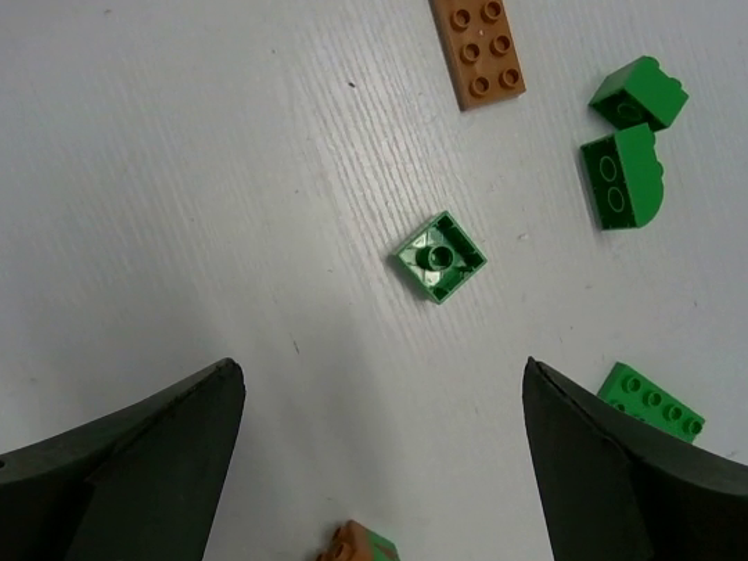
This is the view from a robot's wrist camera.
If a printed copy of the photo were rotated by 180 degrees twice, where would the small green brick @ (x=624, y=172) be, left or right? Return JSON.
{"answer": "right"}

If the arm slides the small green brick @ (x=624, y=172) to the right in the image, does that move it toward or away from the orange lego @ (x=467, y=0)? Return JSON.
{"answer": "away from"}

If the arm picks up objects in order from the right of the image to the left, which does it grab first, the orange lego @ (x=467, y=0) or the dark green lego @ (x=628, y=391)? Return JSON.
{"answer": "the dark green lego"}

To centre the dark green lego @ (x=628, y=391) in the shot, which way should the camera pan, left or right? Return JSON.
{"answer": "right"}

